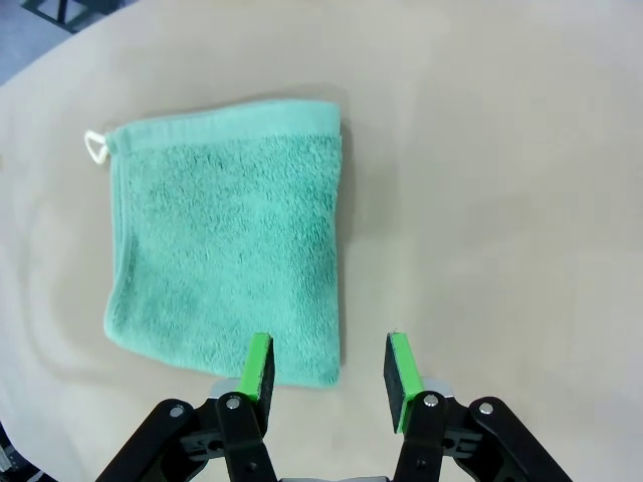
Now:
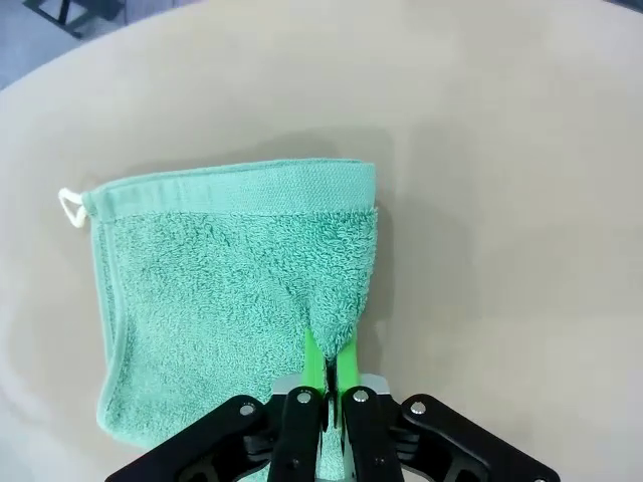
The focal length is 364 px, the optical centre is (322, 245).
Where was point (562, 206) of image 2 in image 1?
[560, 94]
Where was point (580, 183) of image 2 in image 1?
[572, 77]
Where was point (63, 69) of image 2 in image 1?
[113, 25]
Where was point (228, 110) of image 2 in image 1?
[283, 37]
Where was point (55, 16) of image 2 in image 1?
[54, 16]
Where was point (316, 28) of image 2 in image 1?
out of view
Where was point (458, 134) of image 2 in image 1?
[472, 42]
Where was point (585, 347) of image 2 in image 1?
[600, 214]
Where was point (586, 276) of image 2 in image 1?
[590, 151]
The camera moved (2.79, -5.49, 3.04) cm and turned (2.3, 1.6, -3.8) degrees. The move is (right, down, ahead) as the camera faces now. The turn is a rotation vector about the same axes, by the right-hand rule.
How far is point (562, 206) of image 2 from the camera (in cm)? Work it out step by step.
Match in image 1: (560, 94)
Lens distortion: too large to triangulate
Depth ≈ 14.8 cm
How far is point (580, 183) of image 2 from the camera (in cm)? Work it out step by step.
Match in image 1: (572, 77)
Lens distortion: too large to triangulate
Depth ≈ 14.4 cm
